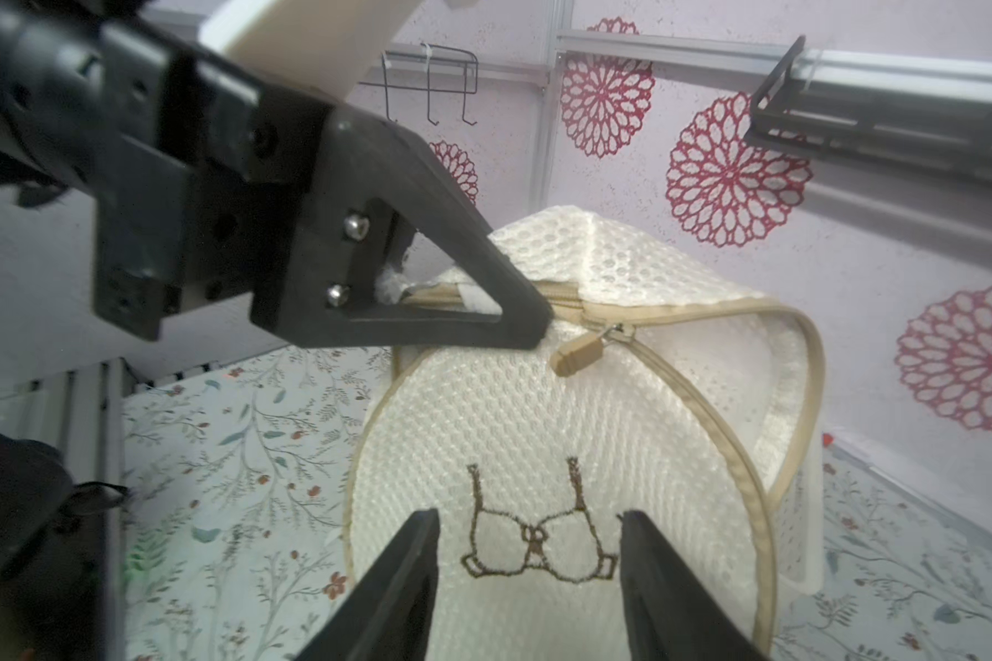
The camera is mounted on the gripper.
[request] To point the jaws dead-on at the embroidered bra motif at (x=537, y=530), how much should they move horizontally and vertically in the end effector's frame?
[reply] The gripper should go 3 millimetres right and 34 millimetres down.
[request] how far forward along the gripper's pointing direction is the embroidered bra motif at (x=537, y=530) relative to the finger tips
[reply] Around 25 millimetres to go.
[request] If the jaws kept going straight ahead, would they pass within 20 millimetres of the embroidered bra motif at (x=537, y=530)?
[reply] No.
